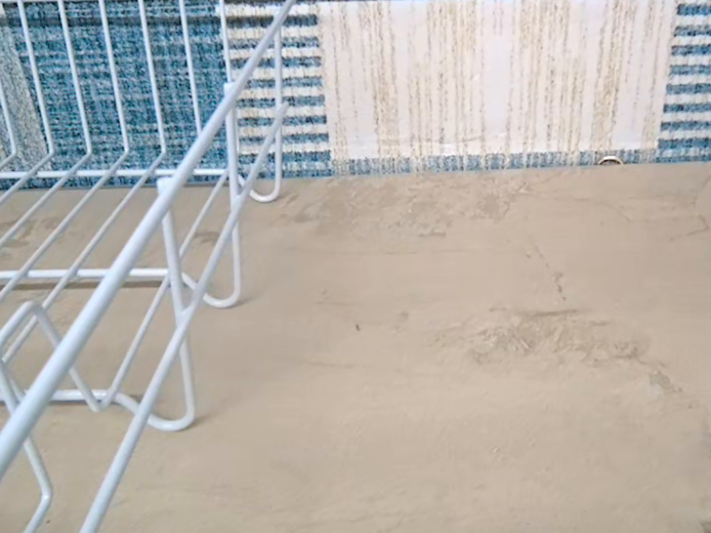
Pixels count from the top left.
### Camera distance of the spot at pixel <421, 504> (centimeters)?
25.3

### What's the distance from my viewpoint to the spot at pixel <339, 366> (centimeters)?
31.9

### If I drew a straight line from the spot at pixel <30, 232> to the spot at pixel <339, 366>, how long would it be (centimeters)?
23.9

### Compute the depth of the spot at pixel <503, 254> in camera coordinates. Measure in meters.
0.379

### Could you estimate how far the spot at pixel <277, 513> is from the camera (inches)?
10.2

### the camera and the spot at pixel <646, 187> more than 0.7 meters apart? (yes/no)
No

